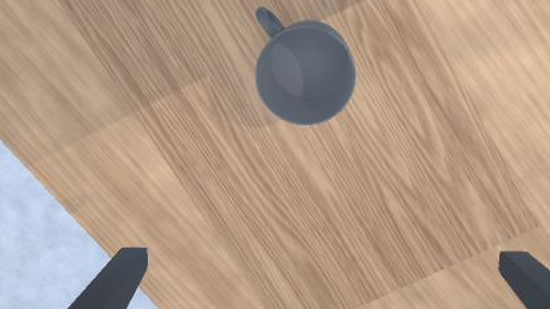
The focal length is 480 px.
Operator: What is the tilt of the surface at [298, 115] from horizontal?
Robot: 89 deg
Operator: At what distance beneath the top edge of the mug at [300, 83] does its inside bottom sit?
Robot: 0.11 m
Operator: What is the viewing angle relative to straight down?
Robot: 20 deg
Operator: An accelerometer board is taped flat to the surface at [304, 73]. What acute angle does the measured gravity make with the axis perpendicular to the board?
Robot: 0 deg
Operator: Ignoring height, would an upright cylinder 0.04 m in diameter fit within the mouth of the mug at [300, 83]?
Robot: yes
